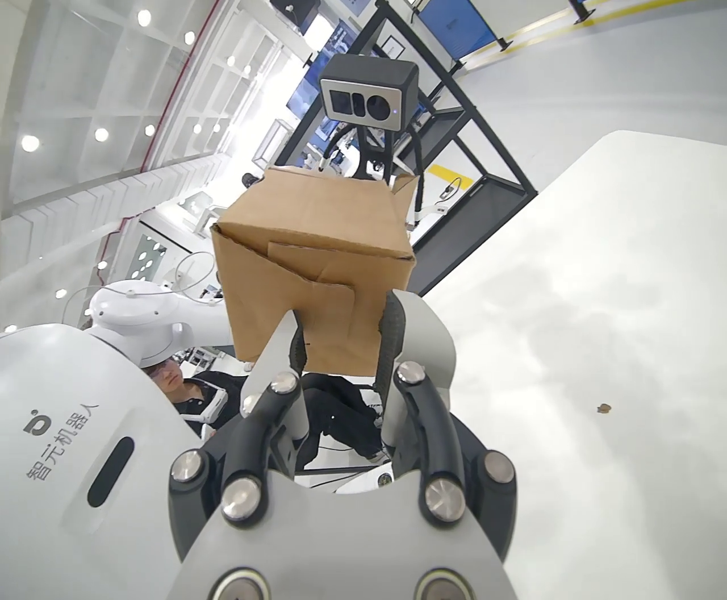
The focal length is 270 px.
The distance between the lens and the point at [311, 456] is 1026 millimeters.
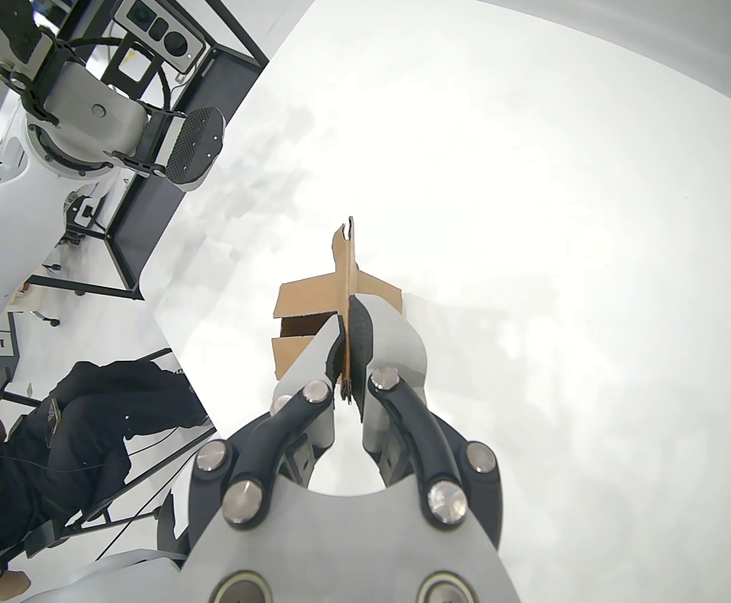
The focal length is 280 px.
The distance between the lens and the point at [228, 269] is 396 millimeters.
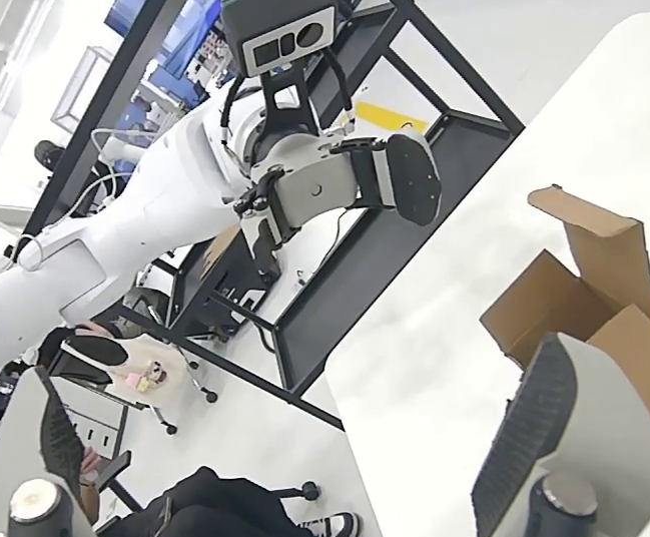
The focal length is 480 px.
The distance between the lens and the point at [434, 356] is 556 millimeters.
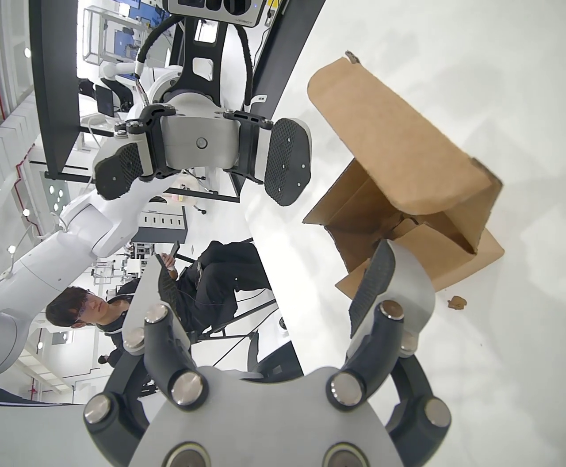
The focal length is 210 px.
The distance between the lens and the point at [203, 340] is 1045 millimeters.
